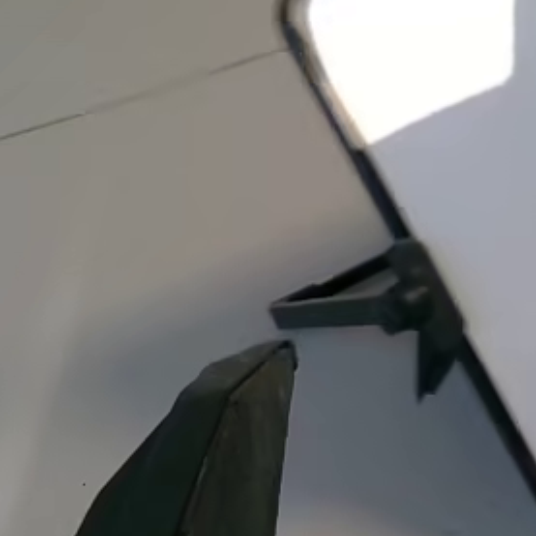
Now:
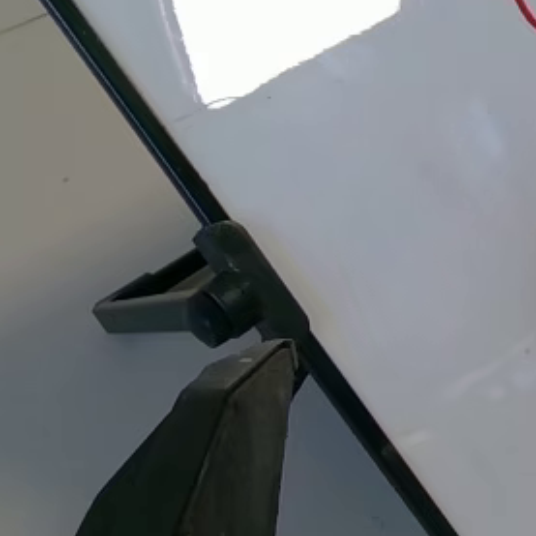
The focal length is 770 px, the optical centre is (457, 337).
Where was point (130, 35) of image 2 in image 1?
[356, 92]
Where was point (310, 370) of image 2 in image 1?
[457, 364]
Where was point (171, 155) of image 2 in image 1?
[376, 184]
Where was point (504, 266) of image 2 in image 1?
out of view
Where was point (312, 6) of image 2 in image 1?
[488, 79]
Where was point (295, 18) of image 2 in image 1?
[474, 87]
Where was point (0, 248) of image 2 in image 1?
[187, 257]
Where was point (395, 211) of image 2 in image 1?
out of view
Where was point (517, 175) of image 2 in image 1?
out of view
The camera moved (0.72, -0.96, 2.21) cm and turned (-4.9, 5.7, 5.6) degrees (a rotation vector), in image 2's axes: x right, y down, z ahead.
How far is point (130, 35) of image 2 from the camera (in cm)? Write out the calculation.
Same point in image 1: (356, 92)
Lens distortion: small
Without the rotation = (356, 92) rotated by (4.9, -5.7, -5.6) degrees = (244, 27)
Parallax in x = 244 - 130 = 114 px
Pixels from centre = 244 - 457 = -213 px
Depth = (focal length * move right - pixels from centre * move ahead) / parallax = (770 * 0.72 - (-213) * 2.21) / 114 = (554.4 - (-470.73)) / 114 = 1025.13 / 114 = 9.0 cm
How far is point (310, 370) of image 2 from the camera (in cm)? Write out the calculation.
Same point in image 1: (457, 364)
Lens distortion: small
Without the rotation = (457, 364) rotated by (4.9, -5.7, -5.6) degrees = (380, 302)
Parallax in x = 380 - 310 = 70 px
Pixels from centre = 380 - 457 = -77 px
Depth = (focal length * move right - pixels from centre * move ahead) / parallax = (770 * 0.72 - (-77) * 2.21) / 70 = (554.4 - (-170.17)) / 70 = 724.57 / 70 = 10.4 cm
